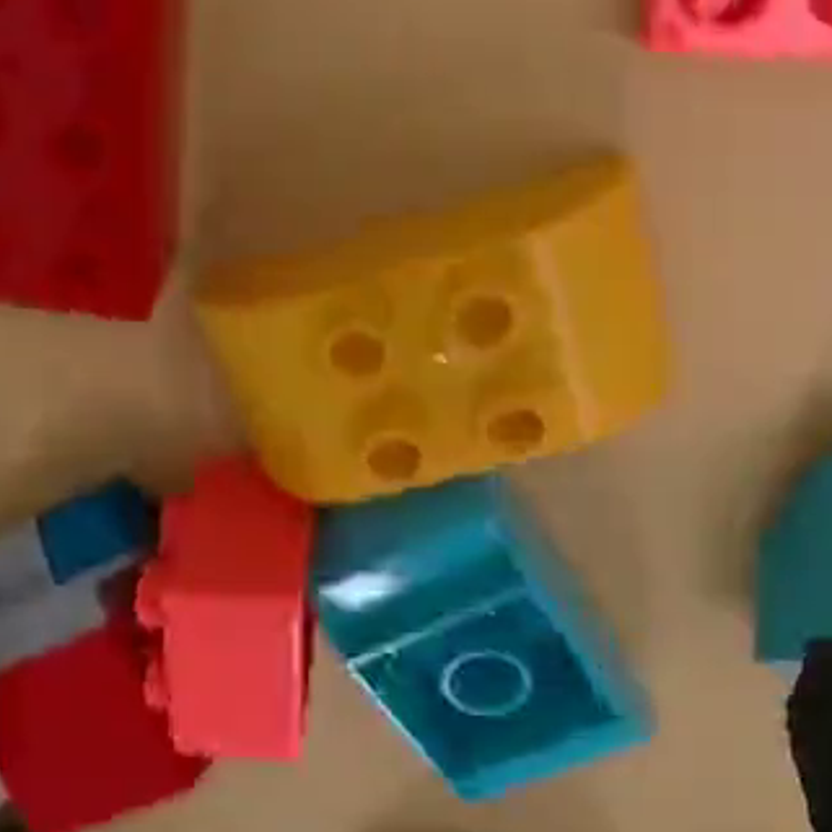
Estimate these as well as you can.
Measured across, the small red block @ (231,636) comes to 26 mm.
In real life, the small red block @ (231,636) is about 45 mm long.
